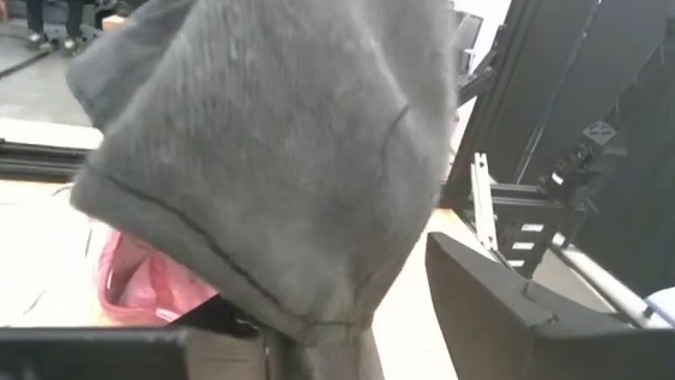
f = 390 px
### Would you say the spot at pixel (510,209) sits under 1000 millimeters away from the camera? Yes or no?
yes

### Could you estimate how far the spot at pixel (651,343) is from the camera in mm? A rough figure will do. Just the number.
40

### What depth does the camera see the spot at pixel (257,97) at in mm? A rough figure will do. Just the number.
68

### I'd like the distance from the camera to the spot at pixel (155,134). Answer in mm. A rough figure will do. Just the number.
65

